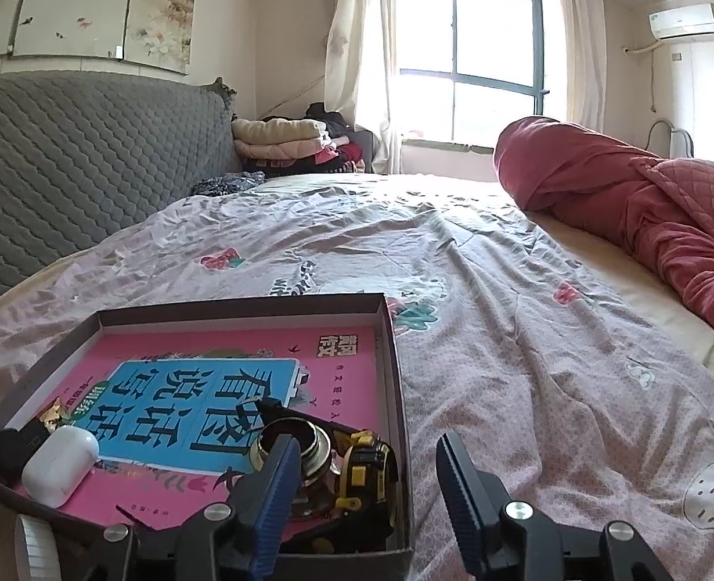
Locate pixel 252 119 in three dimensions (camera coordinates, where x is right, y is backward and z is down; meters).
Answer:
(-0.809, -2.481, -1.355)

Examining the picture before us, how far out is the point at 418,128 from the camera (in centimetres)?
316.5

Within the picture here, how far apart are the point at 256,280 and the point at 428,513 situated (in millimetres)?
365

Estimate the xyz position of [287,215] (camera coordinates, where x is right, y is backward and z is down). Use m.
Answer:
(-0.142, -0.718, -0.156)

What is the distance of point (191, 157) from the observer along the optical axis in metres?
1.318

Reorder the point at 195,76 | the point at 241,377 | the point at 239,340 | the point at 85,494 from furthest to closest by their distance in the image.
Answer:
the point at 195,76 > the point at 239,340 > the point at 241,377 > the point at 85,494

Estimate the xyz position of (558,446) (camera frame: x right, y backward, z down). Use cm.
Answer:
(12.2, -17.4, 8.9)

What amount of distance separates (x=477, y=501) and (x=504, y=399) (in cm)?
16.6

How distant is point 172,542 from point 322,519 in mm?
90

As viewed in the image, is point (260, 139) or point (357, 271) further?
point (260, 139)

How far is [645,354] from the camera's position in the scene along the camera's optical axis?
255mm

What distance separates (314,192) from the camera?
3.248 ft

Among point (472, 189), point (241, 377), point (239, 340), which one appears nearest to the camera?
point (241, 377)

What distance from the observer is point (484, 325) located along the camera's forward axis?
320mm

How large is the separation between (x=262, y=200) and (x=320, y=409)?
85.3 centimetres

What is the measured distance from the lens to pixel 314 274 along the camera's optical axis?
45.7 cm

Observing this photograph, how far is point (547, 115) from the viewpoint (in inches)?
114.05

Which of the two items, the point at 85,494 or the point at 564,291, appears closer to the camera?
the point at 85,494

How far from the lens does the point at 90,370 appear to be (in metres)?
0.253

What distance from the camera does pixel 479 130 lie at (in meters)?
3.143

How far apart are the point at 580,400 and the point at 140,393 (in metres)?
0.317

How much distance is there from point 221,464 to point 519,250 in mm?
504

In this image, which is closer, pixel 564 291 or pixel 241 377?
pixel 241 377
